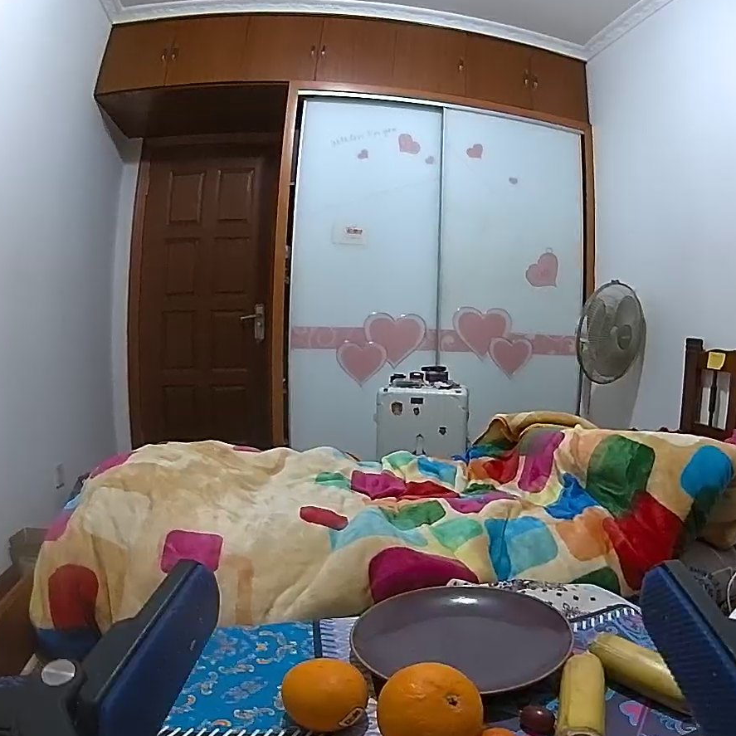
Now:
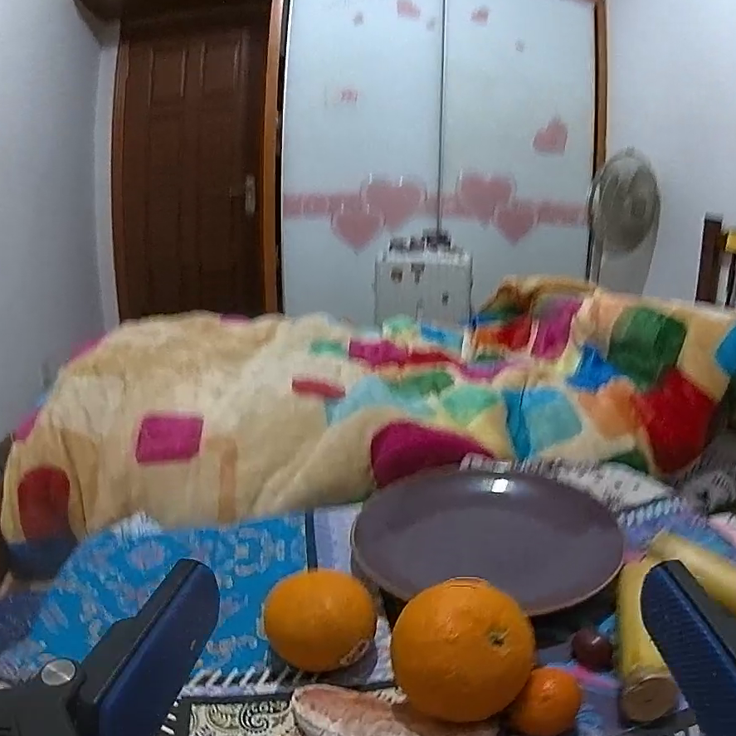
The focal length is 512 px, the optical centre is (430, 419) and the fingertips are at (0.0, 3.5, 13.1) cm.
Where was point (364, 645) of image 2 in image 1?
[358, 712]
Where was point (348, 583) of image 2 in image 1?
[347, 668]
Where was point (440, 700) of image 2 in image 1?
out of view
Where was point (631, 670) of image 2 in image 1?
[562, 729]
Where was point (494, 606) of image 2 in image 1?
[453, 679]
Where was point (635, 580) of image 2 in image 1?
[576, 666]
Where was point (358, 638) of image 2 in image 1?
[353, 706]
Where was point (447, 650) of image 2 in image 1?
[416, 706]
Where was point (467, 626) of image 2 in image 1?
[431, 690]
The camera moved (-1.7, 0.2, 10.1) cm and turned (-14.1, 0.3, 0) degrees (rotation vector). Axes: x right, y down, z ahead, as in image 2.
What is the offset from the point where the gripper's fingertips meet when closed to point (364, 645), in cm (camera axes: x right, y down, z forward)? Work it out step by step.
In image 1: (358, 712)
Lens distortion: too large to triangulate
Depth by eye ≈ 25.1 cm
Right of the camera ≈ -3.5 cm
Down from the camera ≈ 12.0 cm
Offset = (right, down, depth) − fingertips = (-3.5, 12.0, 25.1) − (0.0, 3.5, 13.1) = (-3.5, 8.5, 12.0) cm
Between the fingers? no
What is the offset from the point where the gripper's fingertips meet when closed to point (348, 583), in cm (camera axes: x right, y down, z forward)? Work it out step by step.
In image 1: (347, 668)
Lens distortion: too large to triangulate
Depth by eye ≈ 26.7 cm
Right of the camera ≈ -4.5 cm
Down from the camera ≈ 9.0 cm
Offset = (right, down, depth) − fingertips = (-4.5, 9.0, 26.7) − (0.0, 3.5, 13.1) = (-4.5, 5.5, 13.6) cm
Between the fingers? no
